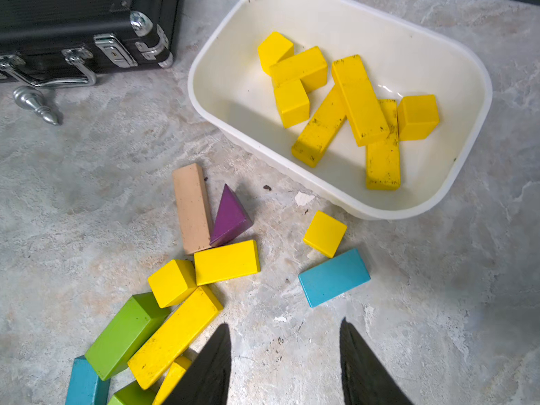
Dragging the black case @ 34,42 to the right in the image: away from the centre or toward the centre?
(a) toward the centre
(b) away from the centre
a
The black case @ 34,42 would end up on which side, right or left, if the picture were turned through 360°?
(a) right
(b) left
b
